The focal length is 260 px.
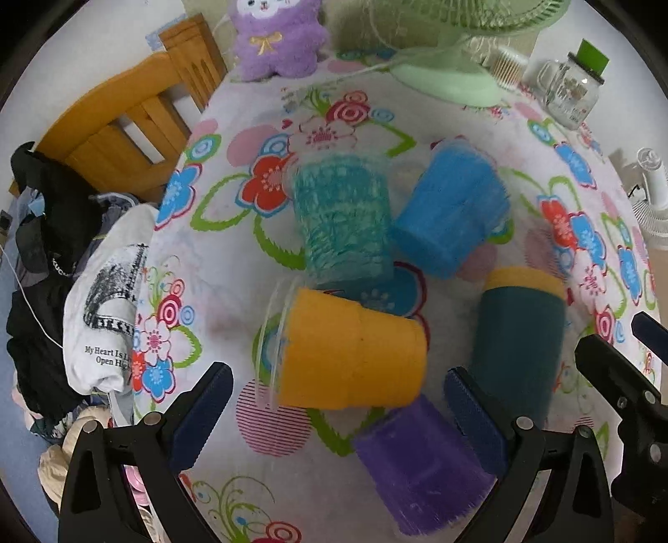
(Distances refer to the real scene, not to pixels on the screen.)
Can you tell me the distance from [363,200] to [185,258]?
16.6 cm

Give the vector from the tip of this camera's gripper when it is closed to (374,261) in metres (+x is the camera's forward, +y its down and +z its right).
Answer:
(0.014, -0.052, 0.022)

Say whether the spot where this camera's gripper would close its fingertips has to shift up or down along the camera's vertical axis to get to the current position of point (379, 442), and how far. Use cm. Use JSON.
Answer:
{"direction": "down", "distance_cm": 4.3}

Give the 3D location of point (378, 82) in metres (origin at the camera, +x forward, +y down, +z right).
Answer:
(0.254, -0.278, 0.057)

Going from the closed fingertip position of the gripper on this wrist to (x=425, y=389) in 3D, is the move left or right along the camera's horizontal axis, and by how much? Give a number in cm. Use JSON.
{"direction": "right", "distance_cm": 6.3}

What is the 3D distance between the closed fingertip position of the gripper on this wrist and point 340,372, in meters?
0.018

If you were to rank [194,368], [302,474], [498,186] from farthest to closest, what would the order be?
[194,368], [302,474], [498,186]

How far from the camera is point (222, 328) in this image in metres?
0.183

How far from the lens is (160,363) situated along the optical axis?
7.02 inches

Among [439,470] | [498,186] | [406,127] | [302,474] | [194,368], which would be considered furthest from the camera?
[406,127]

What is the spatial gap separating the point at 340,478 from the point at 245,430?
78 millimetres

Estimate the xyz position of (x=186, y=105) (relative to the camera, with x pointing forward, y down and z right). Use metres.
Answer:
(0.355, -0.383, -0.309)

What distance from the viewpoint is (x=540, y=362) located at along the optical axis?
11.1 cm

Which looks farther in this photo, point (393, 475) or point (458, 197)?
point (458, 197)

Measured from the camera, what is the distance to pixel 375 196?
14.0 cm

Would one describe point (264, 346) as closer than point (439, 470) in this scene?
No

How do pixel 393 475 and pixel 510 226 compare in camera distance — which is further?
pixel 510 226

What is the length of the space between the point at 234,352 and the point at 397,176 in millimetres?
200

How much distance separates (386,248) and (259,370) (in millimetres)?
122

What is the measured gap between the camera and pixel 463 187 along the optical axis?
0.133m

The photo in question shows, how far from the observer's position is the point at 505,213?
143 millimetres

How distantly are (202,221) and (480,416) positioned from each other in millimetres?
250

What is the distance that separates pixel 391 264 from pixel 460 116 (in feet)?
0.790

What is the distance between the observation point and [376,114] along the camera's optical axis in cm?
23.4

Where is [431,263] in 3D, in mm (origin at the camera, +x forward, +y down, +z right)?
(155, -17, 60)

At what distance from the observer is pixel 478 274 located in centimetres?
18.1

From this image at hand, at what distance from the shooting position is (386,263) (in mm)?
148
